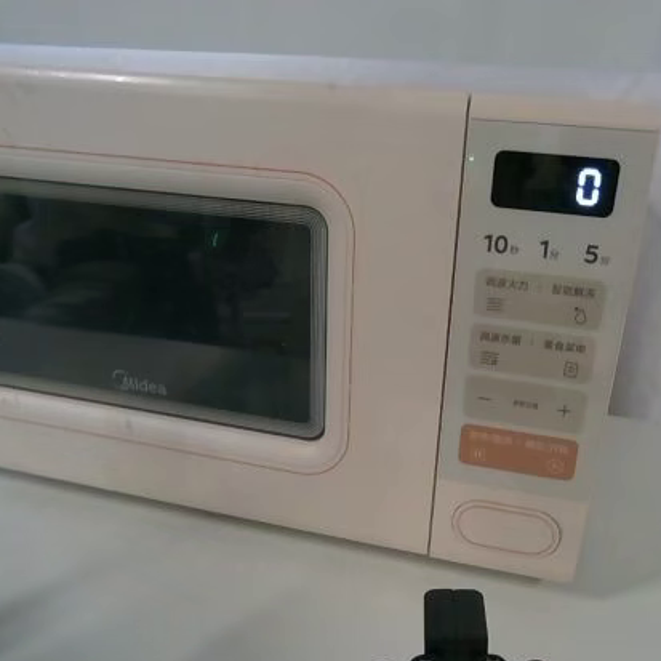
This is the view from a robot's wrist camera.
* **the button at pixel (509, 400) overall length:** 57 millimeters
* **width across the button at pixel (509, 400):** 21 millimeters
